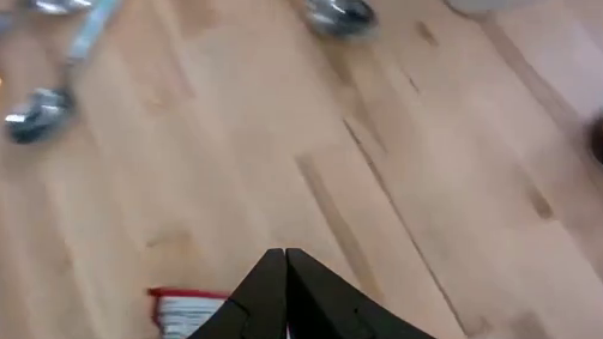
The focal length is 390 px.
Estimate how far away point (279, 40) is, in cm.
29.8
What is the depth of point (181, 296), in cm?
24.3
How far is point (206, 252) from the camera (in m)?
0.271
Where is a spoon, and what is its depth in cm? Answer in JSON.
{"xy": [341, 14], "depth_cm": 27.2}
